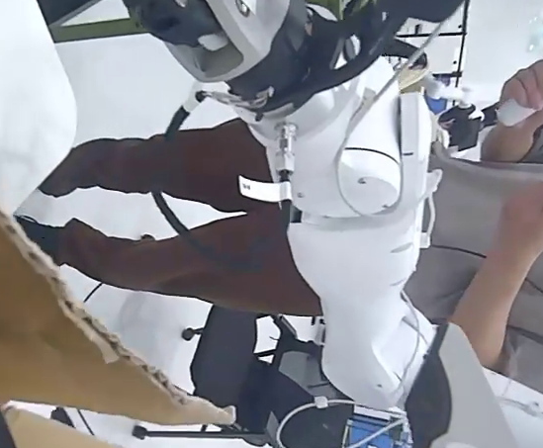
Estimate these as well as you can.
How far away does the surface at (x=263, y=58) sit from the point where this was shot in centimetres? roughly 24.6 centimetres
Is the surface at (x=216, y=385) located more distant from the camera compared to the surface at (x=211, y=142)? yes
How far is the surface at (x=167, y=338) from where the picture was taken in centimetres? roughly 189.8 centimetres
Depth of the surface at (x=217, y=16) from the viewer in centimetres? roughly 21.9 centimetres
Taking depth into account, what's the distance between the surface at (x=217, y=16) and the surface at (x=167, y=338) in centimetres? roughly 181.6 centimetres
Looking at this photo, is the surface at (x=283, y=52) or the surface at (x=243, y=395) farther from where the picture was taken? the surface at (x=243, y=395)
